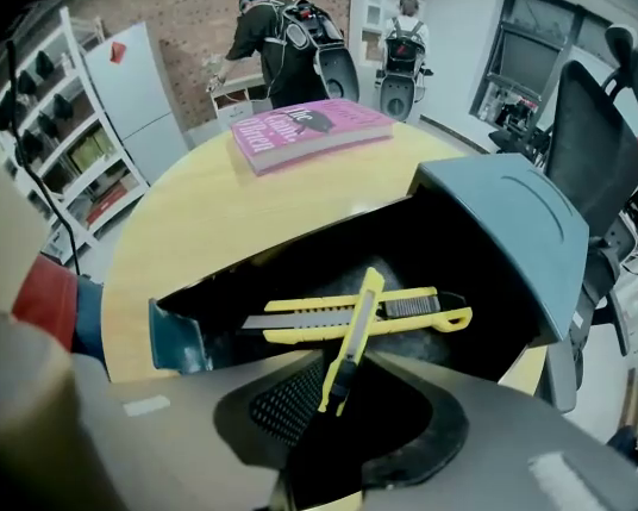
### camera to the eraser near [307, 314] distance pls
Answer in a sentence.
This photo doesn't show any eraser.

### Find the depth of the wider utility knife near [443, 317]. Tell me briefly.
About 10.2 centimeters from the camera.

